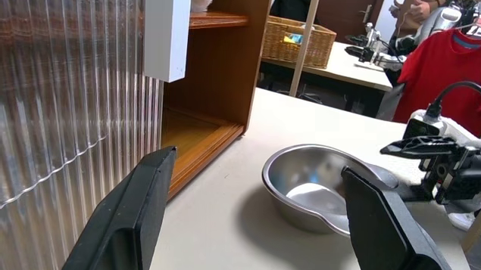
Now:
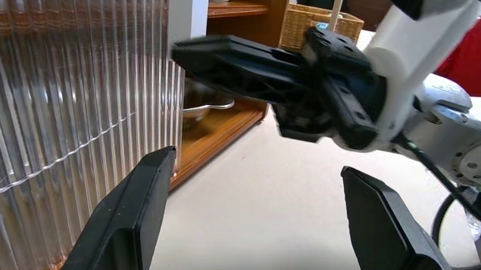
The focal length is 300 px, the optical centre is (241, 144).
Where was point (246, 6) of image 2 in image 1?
[226, 17]
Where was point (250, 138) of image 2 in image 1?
[232, 155]
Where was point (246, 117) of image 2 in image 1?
[227, 132]
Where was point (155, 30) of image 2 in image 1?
[130, 42]
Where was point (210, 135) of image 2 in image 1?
[190, 154]
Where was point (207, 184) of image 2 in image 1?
[188, 208]
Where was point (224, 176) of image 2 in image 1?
[207, 198]
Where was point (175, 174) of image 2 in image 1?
hidden
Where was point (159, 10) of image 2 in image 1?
[134, 20]
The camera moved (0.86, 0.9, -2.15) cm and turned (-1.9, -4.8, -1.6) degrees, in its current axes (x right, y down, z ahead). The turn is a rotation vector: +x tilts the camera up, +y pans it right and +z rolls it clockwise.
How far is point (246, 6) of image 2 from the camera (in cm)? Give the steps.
Same point in image 1: (226, 17)
Lens distortion: small
Corrected for the turn = (226, 17) rotated by (1.9, 4.8, 1.6) degrees = (255, 5)
Disparity in x = 255 - 246 = 9 px, too small to triangulate
Estimated depth ≈ 33.3 cm
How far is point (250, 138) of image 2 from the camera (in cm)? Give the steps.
Same point in image 1: (232, 155)
Lens distortion: small
Corrected for the turn = (232, 155) rotated by (1.9, 4.8, 1.6) degrees = (257, 145)
Disparity in x = 257 - 250 = 7 px, too small to triangulate
Estimated depth ≈ 42.3 cm
